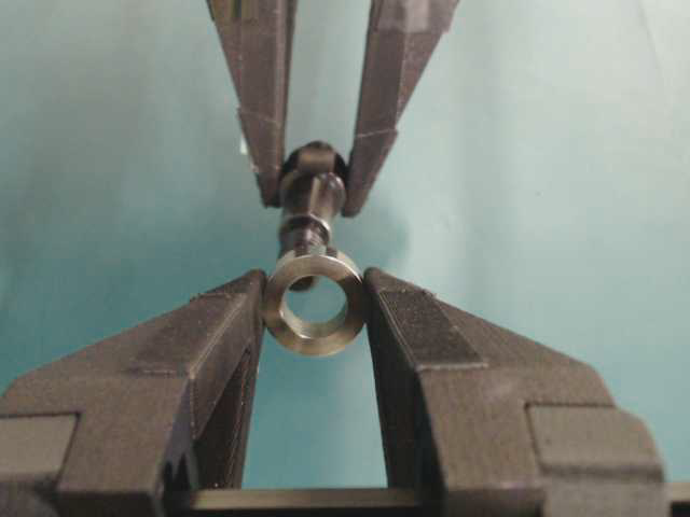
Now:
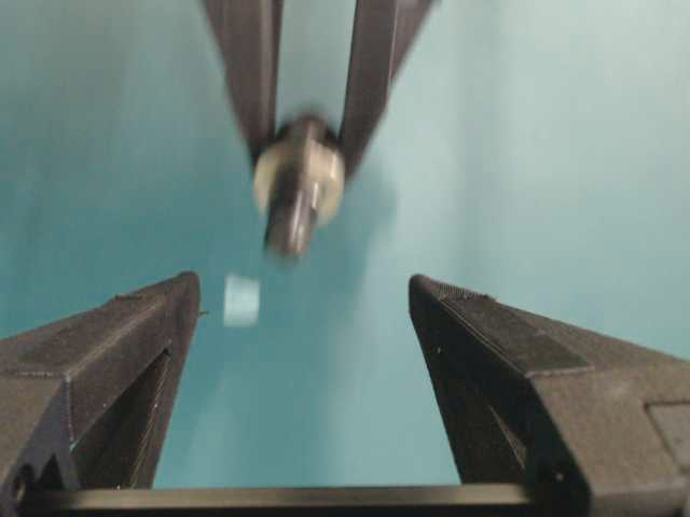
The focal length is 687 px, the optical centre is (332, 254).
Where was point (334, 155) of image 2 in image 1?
moved
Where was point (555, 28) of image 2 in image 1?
[549, 104]
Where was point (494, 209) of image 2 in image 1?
[496, 279]
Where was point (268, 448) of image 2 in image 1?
out of view
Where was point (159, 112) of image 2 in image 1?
[152, 177]
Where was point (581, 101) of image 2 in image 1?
[578, 174]
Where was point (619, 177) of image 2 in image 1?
[621, 248]
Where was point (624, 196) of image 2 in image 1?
[628, 267]
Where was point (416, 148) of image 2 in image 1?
[415, 217]
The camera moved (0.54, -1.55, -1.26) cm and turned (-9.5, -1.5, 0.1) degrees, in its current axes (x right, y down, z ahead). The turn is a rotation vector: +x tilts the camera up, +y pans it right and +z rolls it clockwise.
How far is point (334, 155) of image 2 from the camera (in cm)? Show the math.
Same point in image 1: it moved, so can't triangulate
Depth ≈ 16.0 cm
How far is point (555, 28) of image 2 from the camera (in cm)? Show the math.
Same point in image 1: (549, 104)
Lens distortion: small
Corrected for the turn = (549, 104) rotated by (9.5, 1.5, -0.1) degrees = (581, -23)
Parallax in y = -23 - 28 = -51 px
Pixels from centre = -23 - 254 = -277 px
Depth = (focal length × move down - pixels from centre × move ahead) / parallax = (687 × (-1.55) - (-277) × (-1.26)) / (-51) = (-1064.85 - 349.02) / (-51) = -1413.87 / (-51) = 27.7 cm
